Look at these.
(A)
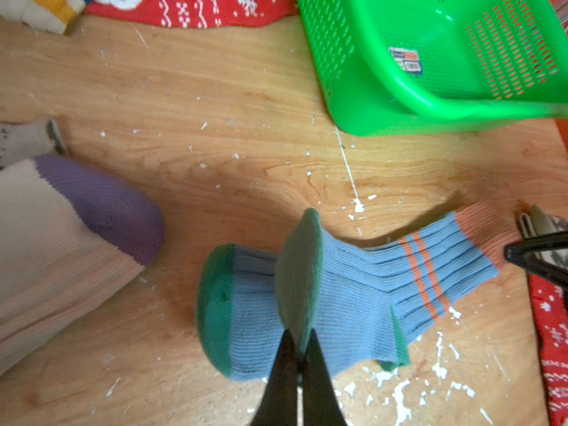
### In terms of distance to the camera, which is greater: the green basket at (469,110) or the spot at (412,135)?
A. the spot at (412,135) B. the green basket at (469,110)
A

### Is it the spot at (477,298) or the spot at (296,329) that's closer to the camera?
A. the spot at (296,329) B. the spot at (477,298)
A

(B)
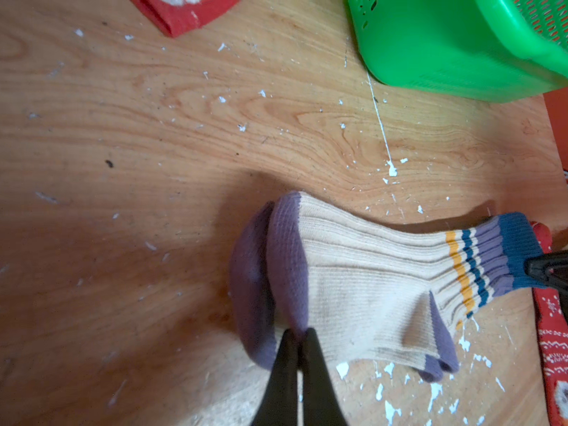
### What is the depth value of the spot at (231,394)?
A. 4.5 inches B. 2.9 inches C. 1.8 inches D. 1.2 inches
A

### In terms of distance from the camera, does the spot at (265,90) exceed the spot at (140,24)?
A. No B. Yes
B

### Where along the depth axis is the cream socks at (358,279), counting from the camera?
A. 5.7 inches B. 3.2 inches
A

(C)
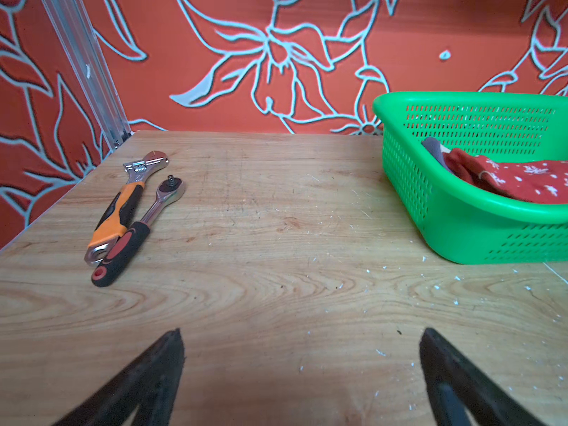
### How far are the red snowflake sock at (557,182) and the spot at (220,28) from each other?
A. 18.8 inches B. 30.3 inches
A

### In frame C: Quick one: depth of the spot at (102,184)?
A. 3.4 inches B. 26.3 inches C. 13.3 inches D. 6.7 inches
C

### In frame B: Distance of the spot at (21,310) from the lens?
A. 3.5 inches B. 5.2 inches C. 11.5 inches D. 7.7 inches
A

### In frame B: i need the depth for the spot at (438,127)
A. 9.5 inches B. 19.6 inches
A

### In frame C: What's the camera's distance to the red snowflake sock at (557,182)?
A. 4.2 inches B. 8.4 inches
B

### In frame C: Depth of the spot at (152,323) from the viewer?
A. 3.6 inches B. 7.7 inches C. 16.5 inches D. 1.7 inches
B

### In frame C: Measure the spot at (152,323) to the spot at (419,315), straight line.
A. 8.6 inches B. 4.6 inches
A

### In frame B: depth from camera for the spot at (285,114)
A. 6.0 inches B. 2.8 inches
A

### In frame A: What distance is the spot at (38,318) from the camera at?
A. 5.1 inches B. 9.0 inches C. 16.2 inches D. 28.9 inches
A

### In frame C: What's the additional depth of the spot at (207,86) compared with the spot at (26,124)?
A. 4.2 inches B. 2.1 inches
A

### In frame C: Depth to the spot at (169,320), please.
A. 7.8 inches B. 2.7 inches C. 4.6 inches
A

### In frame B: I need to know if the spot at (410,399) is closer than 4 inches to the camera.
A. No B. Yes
A

